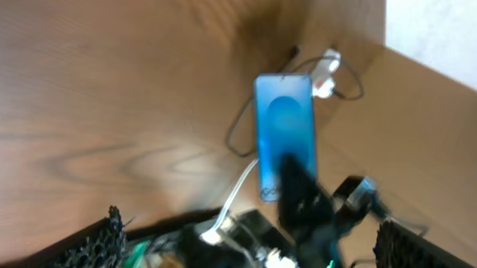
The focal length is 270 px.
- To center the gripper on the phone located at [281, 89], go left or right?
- right
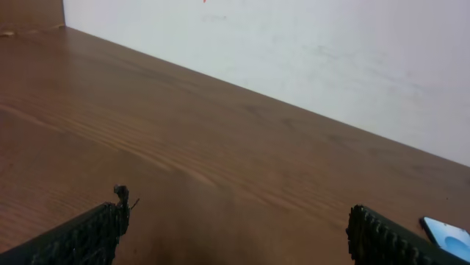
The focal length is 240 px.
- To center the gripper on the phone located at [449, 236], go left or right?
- right
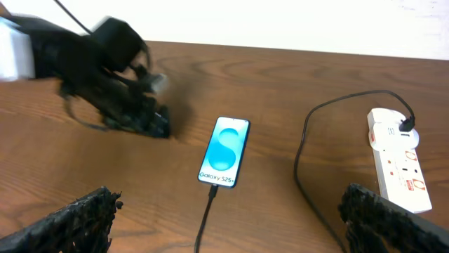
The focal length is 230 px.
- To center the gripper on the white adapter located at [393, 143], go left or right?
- right
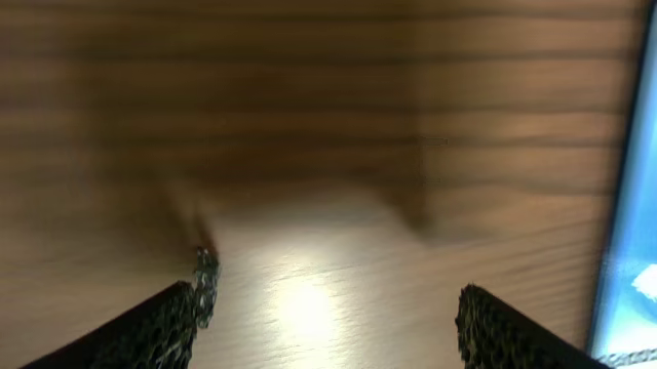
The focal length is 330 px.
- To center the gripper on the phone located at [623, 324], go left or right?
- right
